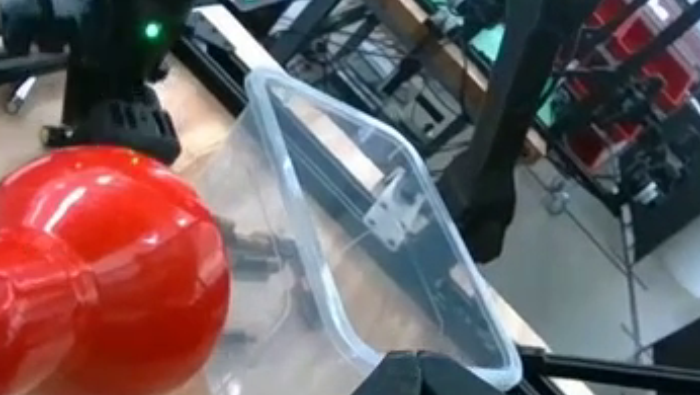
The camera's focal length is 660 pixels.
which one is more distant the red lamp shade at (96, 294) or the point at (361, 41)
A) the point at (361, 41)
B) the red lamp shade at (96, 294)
A) the point at (361, 41)

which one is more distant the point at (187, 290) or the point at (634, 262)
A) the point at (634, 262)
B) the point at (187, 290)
A) the point at (634, 262)

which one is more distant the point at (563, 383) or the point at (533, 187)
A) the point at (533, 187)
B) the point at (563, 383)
A) the point at (533, 187)

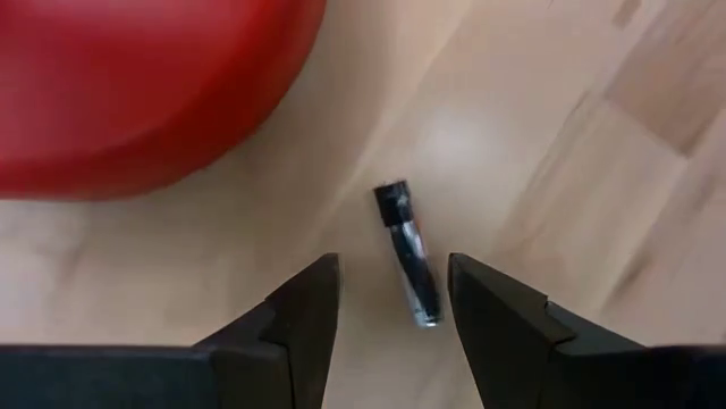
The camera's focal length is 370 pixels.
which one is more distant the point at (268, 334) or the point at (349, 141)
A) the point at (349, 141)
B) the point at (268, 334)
A) the point at (349, 141)

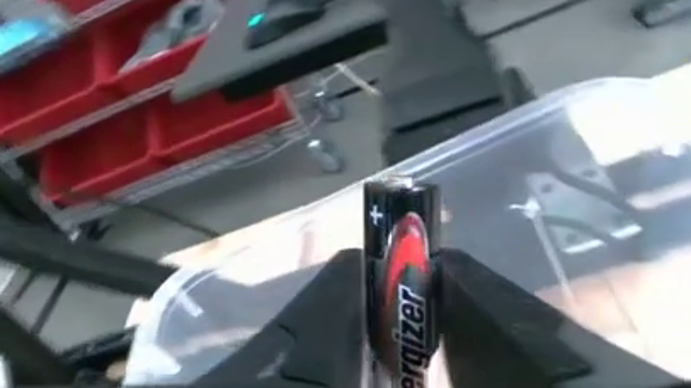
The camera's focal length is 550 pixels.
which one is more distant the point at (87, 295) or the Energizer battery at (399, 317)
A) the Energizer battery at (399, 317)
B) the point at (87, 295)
B) the point at (87, 295)

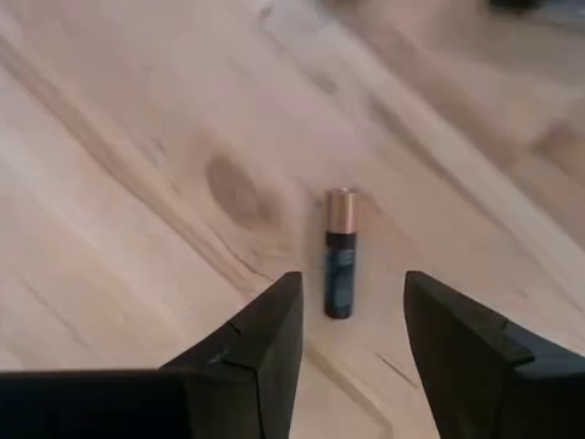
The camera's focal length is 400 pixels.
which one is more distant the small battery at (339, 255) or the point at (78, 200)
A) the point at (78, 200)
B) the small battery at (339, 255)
A) the point at (78, 200)

